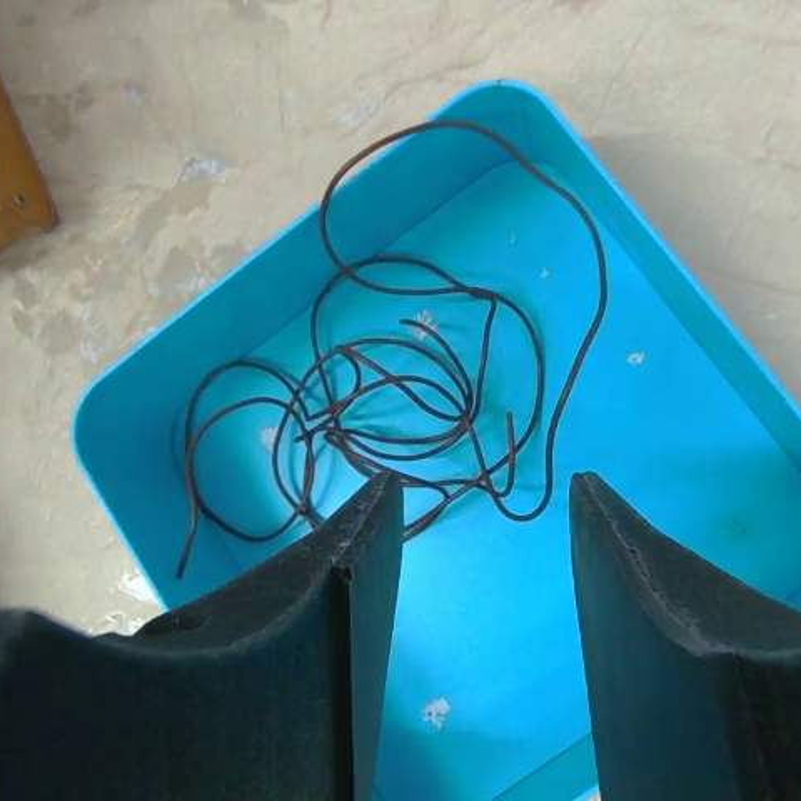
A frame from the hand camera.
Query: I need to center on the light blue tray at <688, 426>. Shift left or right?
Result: right
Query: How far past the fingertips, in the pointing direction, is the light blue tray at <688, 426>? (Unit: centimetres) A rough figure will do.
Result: about 7 cm
